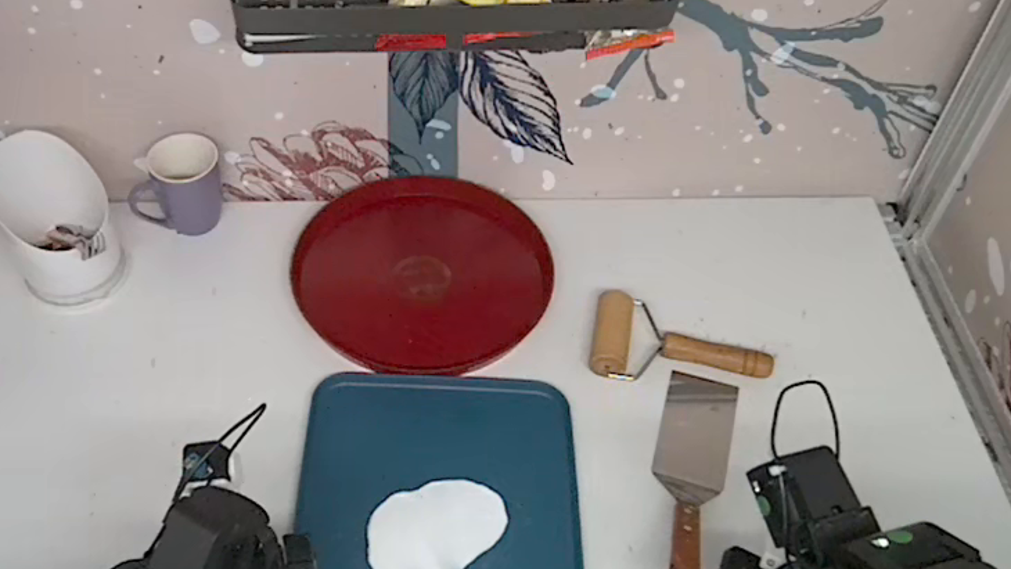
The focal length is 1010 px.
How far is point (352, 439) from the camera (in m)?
1.028
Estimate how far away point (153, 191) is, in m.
1.161
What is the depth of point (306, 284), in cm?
118.2
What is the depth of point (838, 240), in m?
1.214
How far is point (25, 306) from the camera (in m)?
1.151
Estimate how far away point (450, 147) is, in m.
1.234
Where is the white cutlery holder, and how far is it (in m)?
(47, 190), 1.099 m
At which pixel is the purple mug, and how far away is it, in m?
(182, 188), 1.164 m
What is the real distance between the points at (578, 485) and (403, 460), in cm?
17.4
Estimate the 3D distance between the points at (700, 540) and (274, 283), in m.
0.550
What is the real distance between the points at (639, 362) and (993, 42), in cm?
50.6
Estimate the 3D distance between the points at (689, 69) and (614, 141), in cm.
12.2
